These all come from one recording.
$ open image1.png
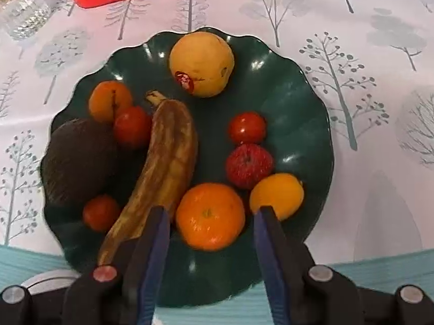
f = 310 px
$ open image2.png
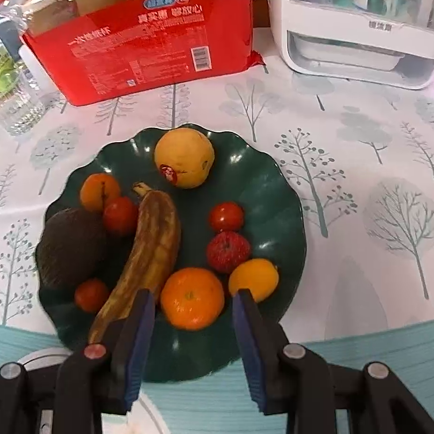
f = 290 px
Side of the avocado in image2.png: left.
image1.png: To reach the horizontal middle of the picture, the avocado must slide right.
